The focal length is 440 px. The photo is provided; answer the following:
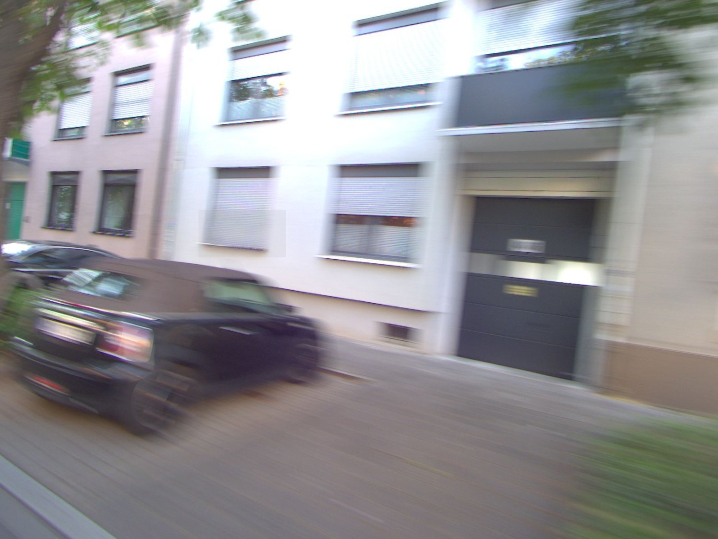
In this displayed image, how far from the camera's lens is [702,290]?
21.6 ft

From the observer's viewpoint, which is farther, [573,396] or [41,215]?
[41,215]

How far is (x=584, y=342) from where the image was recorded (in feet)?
25.5

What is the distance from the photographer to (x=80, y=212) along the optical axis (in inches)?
555

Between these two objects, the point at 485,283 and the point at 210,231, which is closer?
the point at 485,283

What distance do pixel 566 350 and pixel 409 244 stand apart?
131 inches

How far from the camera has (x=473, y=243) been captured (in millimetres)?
8747

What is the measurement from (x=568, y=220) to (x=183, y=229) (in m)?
9.16

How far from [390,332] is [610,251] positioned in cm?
405

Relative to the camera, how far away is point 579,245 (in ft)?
26.0

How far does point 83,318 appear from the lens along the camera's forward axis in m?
3.49

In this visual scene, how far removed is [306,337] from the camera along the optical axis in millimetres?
5498

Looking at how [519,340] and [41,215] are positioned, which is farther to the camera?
[41,215]

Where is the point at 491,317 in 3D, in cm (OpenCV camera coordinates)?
(248, 87, 849)

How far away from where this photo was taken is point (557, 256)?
26.3ft

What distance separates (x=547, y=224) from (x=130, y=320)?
7.14 meters

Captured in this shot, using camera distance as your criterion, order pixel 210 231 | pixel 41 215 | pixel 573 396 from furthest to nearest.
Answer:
pixel 41 215, pixel 210 231, pixel 573 396

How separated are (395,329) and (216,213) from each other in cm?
565

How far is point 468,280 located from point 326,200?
3382 mm

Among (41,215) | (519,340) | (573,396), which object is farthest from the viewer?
(41,215)

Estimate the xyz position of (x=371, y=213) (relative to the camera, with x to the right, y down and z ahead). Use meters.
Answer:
(0.24, -1.11, 9.15)

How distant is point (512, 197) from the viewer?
27.5 feet

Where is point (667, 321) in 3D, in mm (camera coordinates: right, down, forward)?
(4499, 738, 6742)
